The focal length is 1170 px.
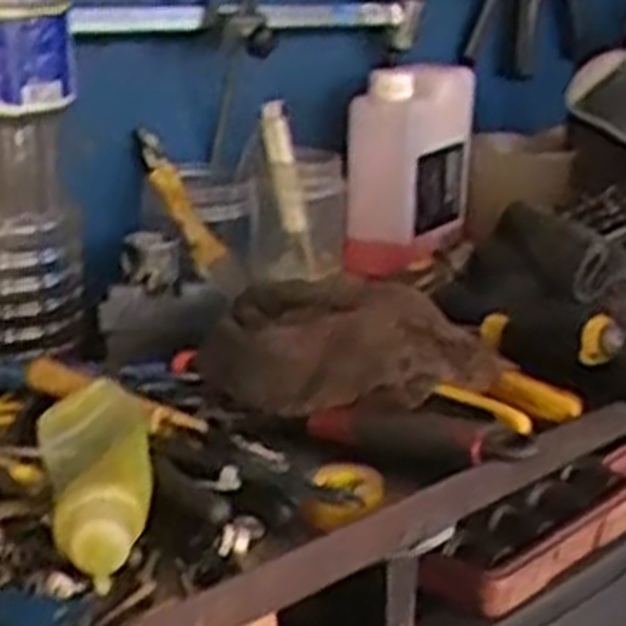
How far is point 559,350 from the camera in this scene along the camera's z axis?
0.835m

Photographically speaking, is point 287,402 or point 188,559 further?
point 287,402

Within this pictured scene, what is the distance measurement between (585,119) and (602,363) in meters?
0.455

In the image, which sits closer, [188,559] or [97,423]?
[188,559]

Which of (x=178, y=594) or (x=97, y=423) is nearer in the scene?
(x=178, y=594)

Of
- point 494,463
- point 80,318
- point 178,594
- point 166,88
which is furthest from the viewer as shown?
point 166,88

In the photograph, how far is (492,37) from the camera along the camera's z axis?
116.4 cm

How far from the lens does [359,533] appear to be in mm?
555

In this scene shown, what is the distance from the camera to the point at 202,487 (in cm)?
57.7

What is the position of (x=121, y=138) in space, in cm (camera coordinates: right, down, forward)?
(-14.7, -13.4, 90.2)

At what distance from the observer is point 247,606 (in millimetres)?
505

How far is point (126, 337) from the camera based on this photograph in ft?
2.718

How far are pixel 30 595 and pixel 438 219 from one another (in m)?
0.629

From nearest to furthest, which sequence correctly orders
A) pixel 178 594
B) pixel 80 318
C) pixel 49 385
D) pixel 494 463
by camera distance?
1. pixel 178 594
2. pixel 494 463
3. pixel 49 385
4. pixel 80 318

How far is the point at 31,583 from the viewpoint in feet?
1.653

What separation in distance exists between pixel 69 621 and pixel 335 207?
0.537m

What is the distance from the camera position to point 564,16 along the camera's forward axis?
123.4 cm

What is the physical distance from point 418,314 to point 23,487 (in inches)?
10.06

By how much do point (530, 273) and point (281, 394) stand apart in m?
0.220

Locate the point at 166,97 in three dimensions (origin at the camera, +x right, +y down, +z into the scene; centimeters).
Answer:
(-11.5, -16.9, 92.1)

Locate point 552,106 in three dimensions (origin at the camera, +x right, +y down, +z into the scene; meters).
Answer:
(0.246, -0.212, 1.213)

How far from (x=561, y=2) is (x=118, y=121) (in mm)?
547

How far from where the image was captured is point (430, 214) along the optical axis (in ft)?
3.367
